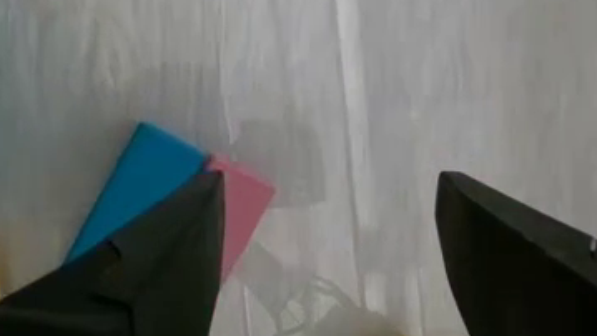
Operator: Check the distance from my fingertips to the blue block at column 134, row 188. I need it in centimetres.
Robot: It measures 8.9 centimetres.
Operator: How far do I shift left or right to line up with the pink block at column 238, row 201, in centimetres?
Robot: It comes to 2.6 centimetres left.
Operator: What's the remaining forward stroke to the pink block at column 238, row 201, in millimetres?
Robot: About 67 millimetres.
